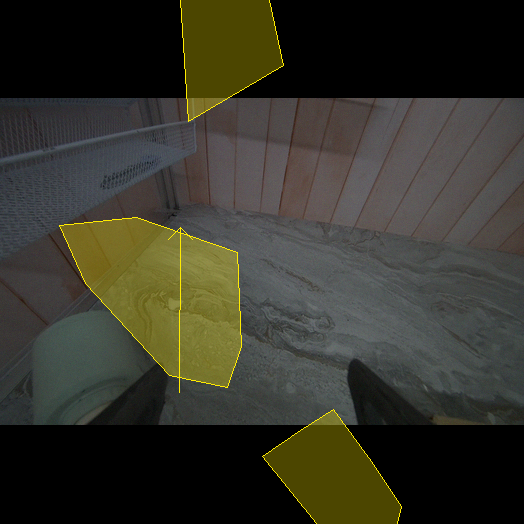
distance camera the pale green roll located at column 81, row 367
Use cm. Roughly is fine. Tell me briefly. Depth: 12 cm.
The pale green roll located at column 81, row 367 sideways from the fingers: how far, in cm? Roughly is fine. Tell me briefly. I'd say 11 cm to the left.
